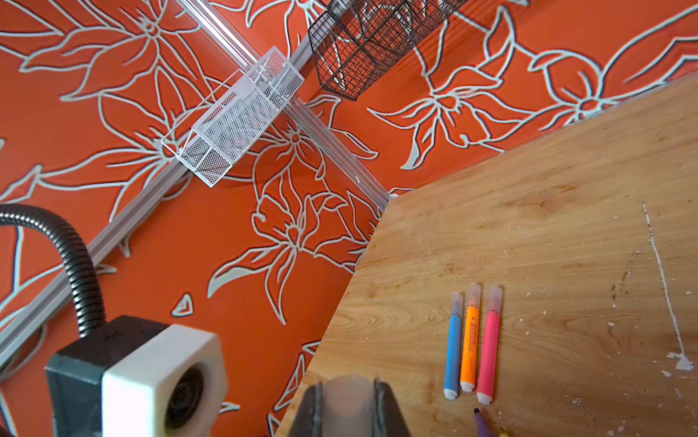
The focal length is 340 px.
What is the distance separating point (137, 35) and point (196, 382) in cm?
77.9

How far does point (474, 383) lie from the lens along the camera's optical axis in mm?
386

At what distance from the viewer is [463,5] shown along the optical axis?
52.0 centimetres

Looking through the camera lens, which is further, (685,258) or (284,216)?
(284,216)

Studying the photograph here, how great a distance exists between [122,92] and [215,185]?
0.762ft

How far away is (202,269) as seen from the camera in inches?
25.79

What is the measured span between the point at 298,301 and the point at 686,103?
2.270 feet

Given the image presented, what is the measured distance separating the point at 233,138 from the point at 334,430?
60.2 centimetres

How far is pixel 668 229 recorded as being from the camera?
0.334 m

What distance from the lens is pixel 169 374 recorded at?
4.08 inches

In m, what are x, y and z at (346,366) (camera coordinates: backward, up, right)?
(-0.587, -0.235, -0.004)

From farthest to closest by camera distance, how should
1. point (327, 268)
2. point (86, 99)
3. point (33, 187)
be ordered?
1. point (327, 268)
2. point (86, 99)
3. point (33, 187)

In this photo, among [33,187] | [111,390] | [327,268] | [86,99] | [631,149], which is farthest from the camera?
[327,268]

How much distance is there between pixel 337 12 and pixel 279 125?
30.5 centimetres

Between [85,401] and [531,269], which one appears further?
[531,269]

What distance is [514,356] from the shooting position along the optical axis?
0.373 metres

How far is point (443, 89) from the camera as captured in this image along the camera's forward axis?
638mm

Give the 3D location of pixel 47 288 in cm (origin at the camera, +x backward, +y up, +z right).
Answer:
(-50.4, -9.7, -44.7)

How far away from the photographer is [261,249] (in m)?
0.730

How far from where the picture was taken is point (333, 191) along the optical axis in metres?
0.866

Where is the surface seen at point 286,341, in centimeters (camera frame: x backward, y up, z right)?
(-72.0, -24.1, -13.2)

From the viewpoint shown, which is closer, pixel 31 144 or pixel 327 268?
pixel 31 144

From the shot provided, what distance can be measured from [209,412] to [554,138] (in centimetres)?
60.4
